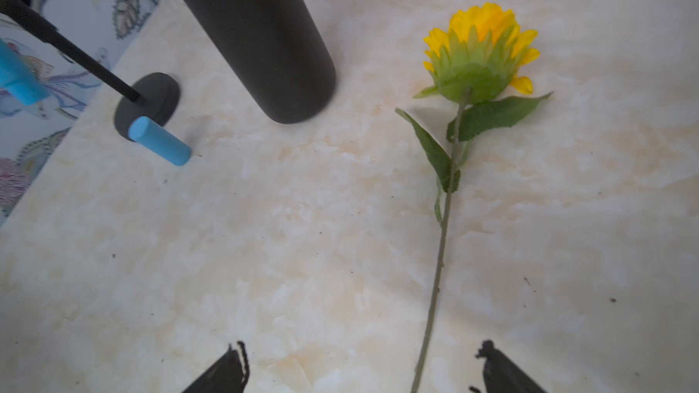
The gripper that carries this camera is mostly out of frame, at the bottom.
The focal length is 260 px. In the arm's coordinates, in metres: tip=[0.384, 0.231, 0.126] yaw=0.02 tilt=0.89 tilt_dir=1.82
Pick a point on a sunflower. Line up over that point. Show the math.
Sunflower: pixel (477, 55)
Spot straight below the gripper: (403, 353)
Gap right in the picture: about 0.075 m
Gap up in the picture: about 0.198 m
Picture right, in the arm's axes = (cos(yaw), sin(yaw)) = (cos(0.02), sin(0.02)) = (1.000, 0.020)
Picture up, in the arm's axes = (-sin(yaw), cos(yaw)) = (-0.020, 1.000)
Move = gap right * picture right + gap up * picture up = 0.075 * (1.000, 0.020) + 0.198 * (-0.020, 1.000) = (0.071, 0.200) m
Goal = tip + move = (0.384, 0.231) + (0.071, 0.200) = (0.455, 0.431) m
Distance to move = sqrt(0.071^2 + 0.200^2) = 0.212 m
Lined up before the move (within 0.02 m)? 0.212 >= 0.02, so no
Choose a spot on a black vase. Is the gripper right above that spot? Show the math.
Black vase: pixel (266, 37)
Spot straight below the gripper: (403, 353)
Gap right in the picture: about -0.090 m
Gap up in the picture: about 0.224 m
Picture right, in the arm's axes = (cos(yaw), sin(yaw)) = (cos(0.02), sin(0.02)) = (1.000, 0.020)
Picture up, in the arm's axes = (-sin(yaw), cos(yaw)) = (-0.020, 1.000)
Move = gap right * picture right + gap up * picture up = -0.090 * (1.000, 0.020) + 0.224 * (-0.020, 1.000) = (-0.094, 0.222) m
Goal = tip + move = (0.384, 0.231) + (-0.094, 0.222) = (0.290, 0.453) m
Distance to move = sqrt((-0.094)^2 + 0.222^2) = 0.241 m
Lined up (within 0.02 m)? 0.241 >= 0.02, so no
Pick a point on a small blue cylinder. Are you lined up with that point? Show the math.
Small blue cylinder: pixel (148, 134)
Spot straight below the gripper: (403, 353)
Gap right in the picture: about -0.275 m
Gap up in the picture: about 0.209 m
Picture right, in the arm's axes = (cos(yaw), sin(yaw)) = (cos(0.02), sin(0.02)) = (1.000, 0.020)
Picture up, in the arm's axes = (-sin(yaw), cos(yaw)) = (-0.020, 1.000)
Move = gap right * picture right + gap up * picture up = -0.275 * (1.000, 0.020) + 0.209 * (-0.020, 1.000) = (-0.279, 0.203) m
Goal = tip + move = (0.384, 0.231) + (-0.279, 0.203) = (0.105, 0.434) m
Distance to move = sqrt((-0.279)^2 + 0.203^2) = 0.345 m
Lined up (within 0.02 m)? 0.345 >= 0.02, so no
